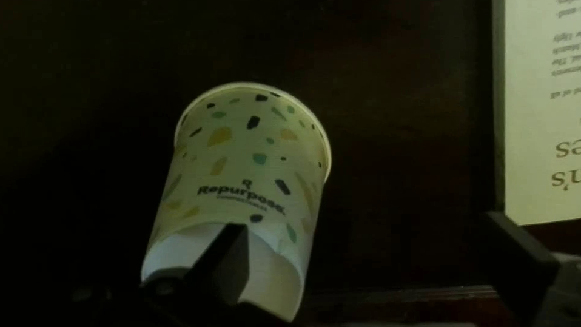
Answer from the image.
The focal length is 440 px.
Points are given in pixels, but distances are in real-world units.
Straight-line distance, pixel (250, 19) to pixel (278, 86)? About 4 cm.
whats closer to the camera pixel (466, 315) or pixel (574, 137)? Pixel (574, 137).
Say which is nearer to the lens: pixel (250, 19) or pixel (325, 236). Pixel (250, 19).
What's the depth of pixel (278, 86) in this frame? About 24 cm.
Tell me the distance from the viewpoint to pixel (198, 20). About 23 cm.
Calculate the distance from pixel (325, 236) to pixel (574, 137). About 15 cm.
